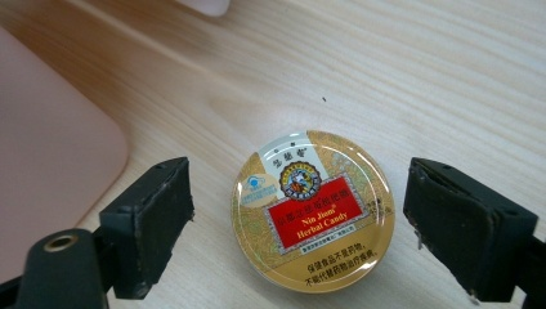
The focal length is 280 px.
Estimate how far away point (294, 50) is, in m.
0.18
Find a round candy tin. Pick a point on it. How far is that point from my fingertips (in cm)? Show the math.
Where the fingertips would meet: at (294, 170), depth: about 11.2 cm
Round candy tin: at (313, 206), depth: about 12.0 cm
Forward = object depth - fingertip depth = 12.0 - 11.2 = 0.8 cm
Right of the fingertips: about 0.9 cm
Down from the fingertips: about 1.6 cm
Total distance = sqrt(forward^2 + right^2 + down^2) = sqrt(0.8^2 + 0.9^2 + 1.6^2) = 2.0 cm
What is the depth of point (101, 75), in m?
0.18
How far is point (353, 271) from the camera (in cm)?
11.1
